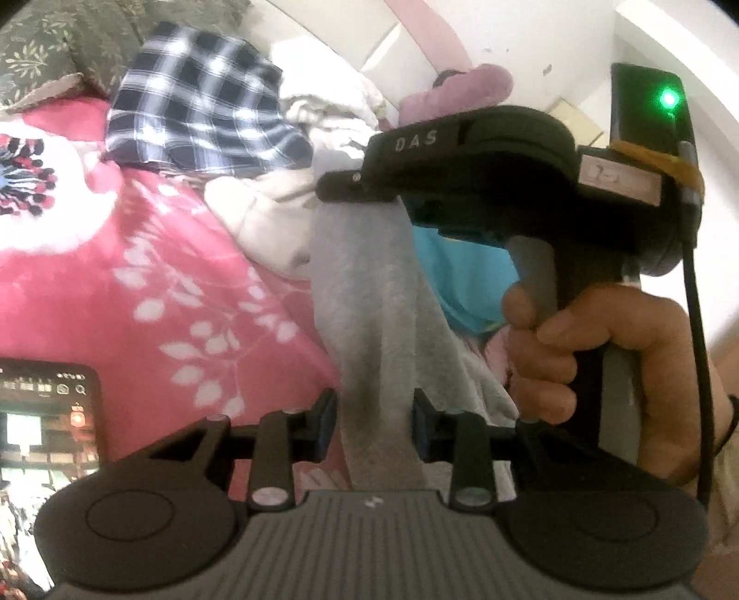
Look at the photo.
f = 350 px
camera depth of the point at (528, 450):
0.074m
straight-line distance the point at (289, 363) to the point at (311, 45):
0.514m
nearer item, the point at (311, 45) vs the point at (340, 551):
The point at (340, 551)
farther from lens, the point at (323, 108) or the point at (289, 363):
The point at (323, 108)
